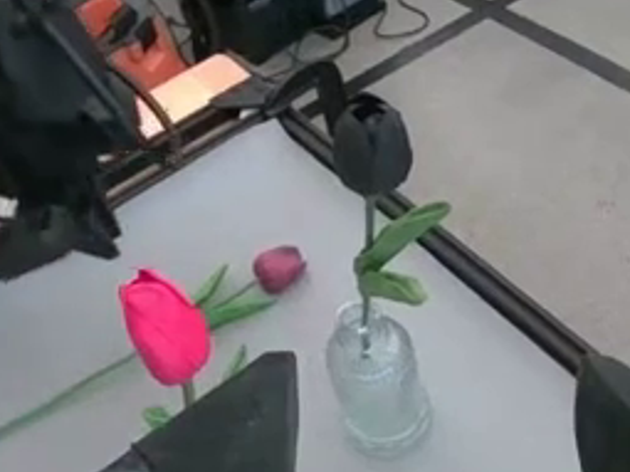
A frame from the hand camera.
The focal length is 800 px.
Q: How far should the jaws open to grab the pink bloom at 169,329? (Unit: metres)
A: 0.027m.
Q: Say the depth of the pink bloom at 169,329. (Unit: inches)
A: 11.5in.
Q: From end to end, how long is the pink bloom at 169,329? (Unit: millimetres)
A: 43mm.
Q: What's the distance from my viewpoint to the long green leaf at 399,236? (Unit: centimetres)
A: 39.5cm.
